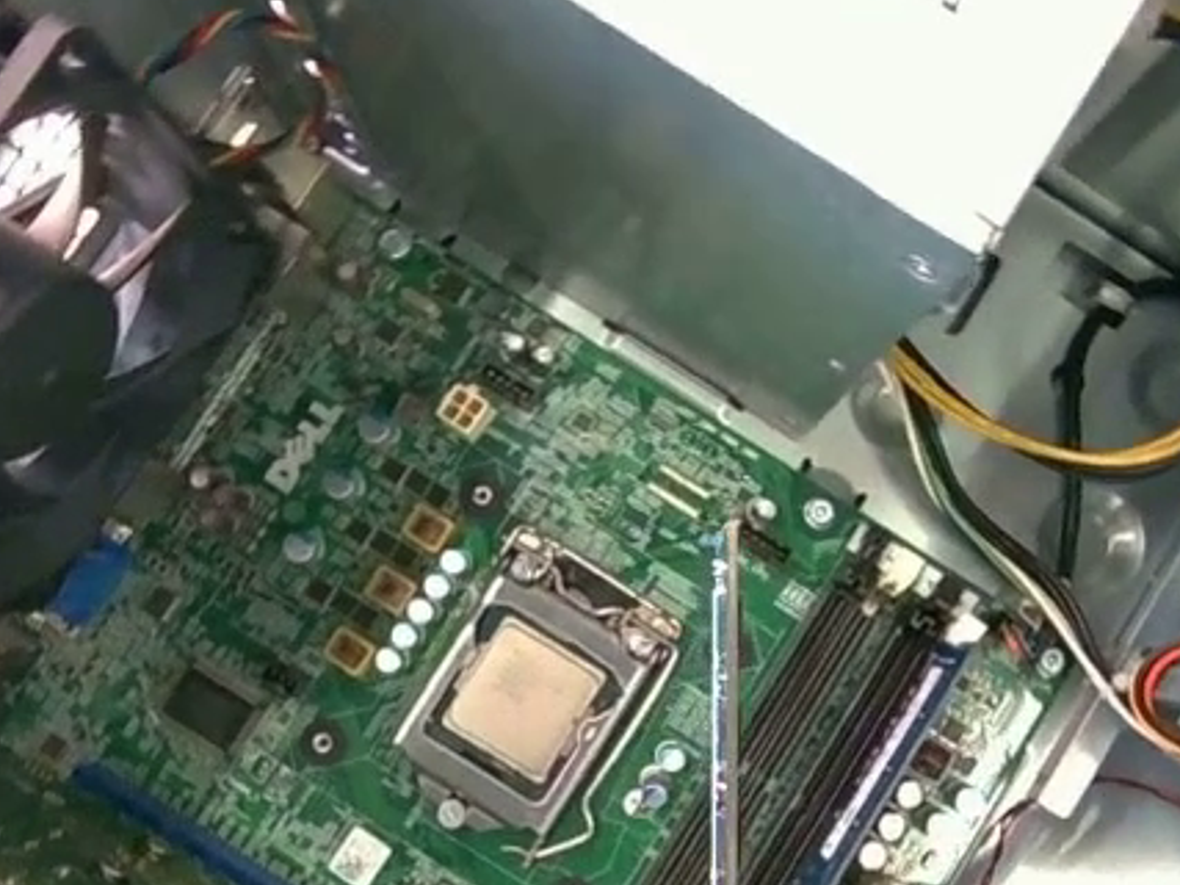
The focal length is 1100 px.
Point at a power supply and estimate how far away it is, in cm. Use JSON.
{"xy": [692, 84], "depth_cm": 15.1}
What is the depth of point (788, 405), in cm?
27.1
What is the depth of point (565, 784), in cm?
27.6
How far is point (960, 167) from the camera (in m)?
0.15
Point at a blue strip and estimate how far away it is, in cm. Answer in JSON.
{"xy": [902, 737], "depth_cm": 26.1}
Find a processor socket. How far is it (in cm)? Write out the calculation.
Location: (529, 692)
Edges: (471, 808), (607, 577)
Span in pixels = sqrt((607 - 471)^2 + (808 - 577)^2) = 268 px
Physical span: about 6.8 cm
Distance = focal length * physical span / span in pixels = 1100 * 6.8 / 268 = 27.9 cm
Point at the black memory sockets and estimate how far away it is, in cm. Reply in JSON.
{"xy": [808, 692], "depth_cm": 28.0}
